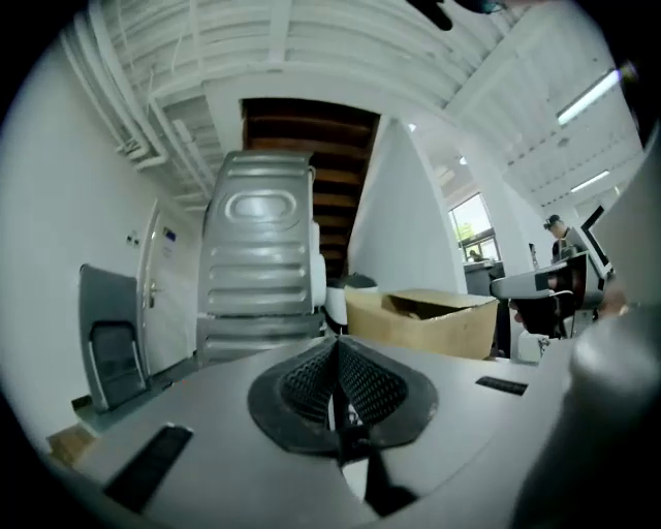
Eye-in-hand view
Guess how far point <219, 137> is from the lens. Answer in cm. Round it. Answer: roughly 98 centimeters
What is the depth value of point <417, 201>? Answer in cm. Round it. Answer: roughly 103 centimeters
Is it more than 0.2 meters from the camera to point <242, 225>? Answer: yep
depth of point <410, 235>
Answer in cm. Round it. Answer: roughly 114 centimeters
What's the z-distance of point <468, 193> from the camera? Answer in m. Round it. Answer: roughly 3.16 meters
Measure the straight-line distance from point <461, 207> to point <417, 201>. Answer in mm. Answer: roughly 4225 millimeters
